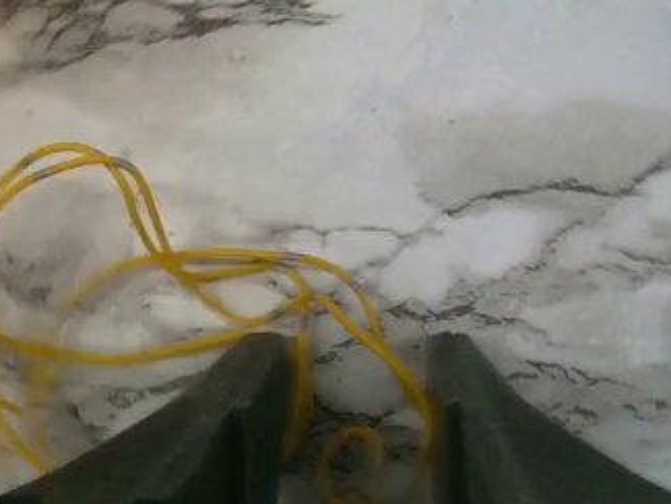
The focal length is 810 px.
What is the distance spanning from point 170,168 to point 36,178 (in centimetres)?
2.7

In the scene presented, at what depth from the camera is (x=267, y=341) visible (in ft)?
0.466

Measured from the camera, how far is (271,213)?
0.159 meters

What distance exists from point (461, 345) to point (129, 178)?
7.4cm

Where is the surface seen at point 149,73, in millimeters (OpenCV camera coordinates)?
(-37, -36, 164)

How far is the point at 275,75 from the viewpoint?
0.162 meters

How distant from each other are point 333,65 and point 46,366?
0.081 metres

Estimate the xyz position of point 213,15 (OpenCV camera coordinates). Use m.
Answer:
(-0.024, -0.048, 0.164)

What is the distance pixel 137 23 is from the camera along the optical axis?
0.543ft

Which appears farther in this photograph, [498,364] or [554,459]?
[498,364]

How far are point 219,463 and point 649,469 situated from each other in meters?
0.090

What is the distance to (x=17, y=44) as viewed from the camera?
0.547 feet

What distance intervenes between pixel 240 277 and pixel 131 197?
0.088ft

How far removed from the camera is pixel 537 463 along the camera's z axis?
84 mm

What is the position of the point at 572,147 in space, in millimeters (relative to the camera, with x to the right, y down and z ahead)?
(47, -20, 157)

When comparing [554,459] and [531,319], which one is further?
[531,319]

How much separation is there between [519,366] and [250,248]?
0.185ft

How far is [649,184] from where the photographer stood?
155 mm

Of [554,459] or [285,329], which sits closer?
[554,459]

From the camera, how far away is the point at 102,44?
16.5 centimetres

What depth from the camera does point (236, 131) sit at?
162 mm
